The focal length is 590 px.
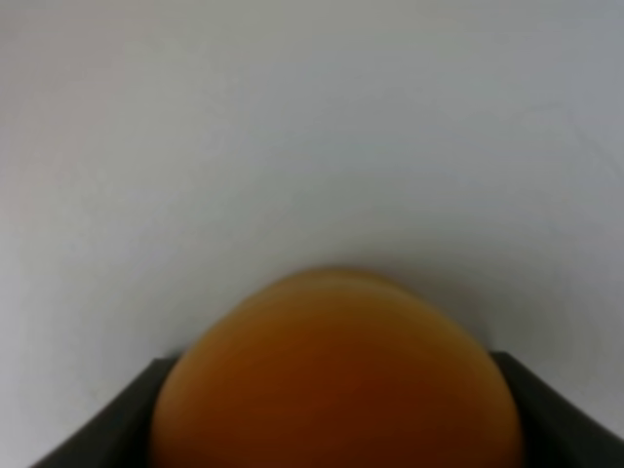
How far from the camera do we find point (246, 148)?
115 millimetres

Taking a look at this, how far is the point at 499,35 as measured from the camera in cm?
11.6

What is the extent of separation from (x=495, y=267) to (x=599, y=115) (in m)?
0.037

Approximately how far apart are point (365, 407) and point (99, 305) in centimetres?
6.2

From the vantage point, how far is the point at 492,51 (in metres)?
0.116

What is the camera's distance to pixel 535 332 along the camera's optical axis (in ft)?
0.415

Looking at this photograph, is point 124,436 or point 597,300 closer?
point 124,436

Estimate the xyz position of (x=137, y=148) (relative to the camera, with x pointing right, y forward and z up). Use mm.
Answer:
(-34, 116, 18)

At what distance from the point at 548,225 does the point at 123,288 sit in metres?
0.088

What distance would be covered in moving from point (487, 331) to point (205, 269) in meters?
0.061

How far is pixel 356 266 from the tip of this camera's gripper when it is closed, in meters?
0.025

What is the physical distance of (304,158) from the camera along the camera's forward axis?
11.6 cm

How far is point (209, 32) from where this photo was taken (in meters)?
0.113

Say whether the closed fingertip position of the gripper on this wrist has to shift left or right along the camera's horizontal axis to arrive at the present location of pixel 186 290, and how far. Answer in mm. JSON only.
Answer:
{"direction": "left", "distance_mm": 30}

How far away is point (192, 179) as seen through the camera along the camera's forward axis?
11.6 cm

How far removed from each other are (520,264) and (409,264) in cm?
2.3

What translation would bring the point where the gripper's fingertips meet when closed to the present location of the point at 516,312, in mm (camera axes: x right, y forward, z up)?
(39, 5, 15)

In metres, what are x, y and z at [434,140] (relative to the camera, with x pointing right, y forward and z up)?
(0.025, 0.117, 0.019)

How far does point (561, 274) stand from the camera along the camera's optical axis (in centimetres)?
12.4

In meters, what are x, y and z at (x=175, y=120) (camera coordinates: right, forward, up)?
(-0.026, 0.115, 0.023)

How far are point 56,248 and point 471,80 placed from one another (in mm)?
89

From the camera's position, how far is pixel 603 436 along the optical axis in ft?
0.311

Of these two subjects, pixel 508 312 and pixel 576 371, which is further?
pixel 508 312
